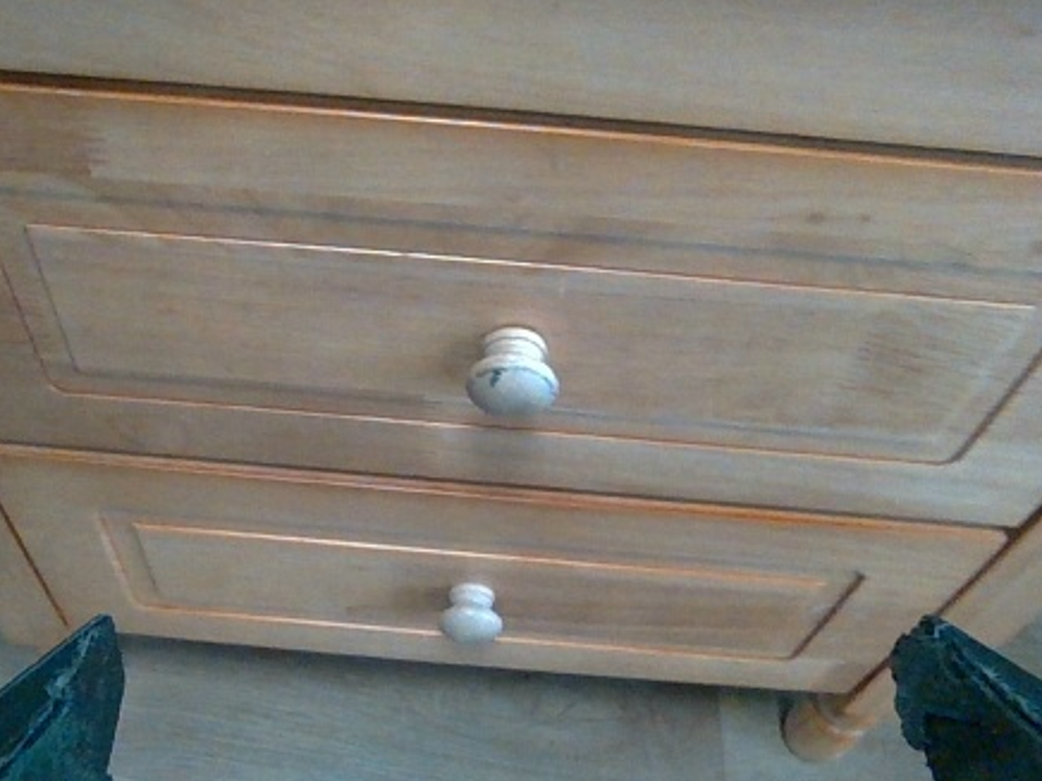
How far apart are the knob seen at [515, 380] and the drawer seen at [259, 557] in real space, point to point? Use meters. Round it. 0.16
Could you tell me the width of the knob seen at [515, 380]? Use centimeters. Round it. 2
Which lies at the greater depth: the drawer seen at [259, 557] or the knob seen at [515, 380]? drawer
